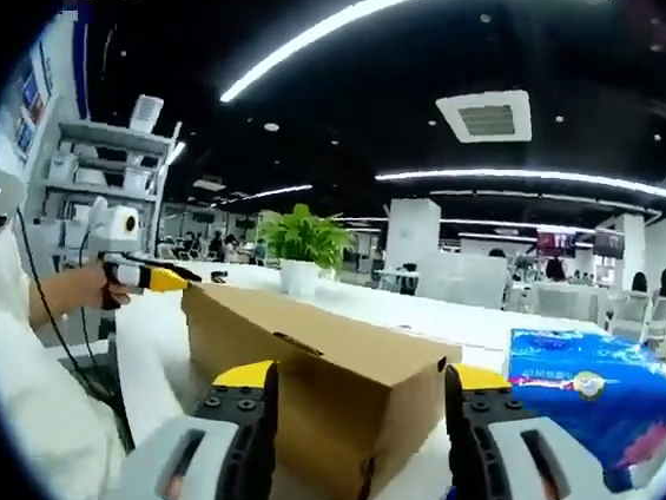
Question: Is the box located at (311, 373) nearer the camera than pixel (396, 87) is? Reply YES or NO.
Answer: YES

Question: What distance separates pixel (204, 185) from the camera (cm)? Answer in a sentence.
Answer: Pixel (204, 185) has a depth from the camera of 511.4 cm.

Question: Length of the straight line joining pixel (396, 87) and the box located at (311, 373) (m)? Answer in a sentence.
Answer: As the crow flies, pixel (396, 87) to the box located at (311, 373) is 2.756 m.

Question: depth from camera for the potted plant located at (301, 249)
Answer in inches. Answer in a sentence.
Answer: The potted plant located at (301, 249) has a depth from the camera of 34.6 in.

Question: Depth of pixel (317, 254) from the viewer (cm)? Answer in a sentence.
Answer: From where the picture was taken, pixel (317, 254) is about 88.1 cm away.

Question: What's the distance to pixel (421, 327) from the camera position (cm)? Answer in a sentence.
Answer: The estimated depth of pixel (421, 327) from the camera is 61.2 cm.

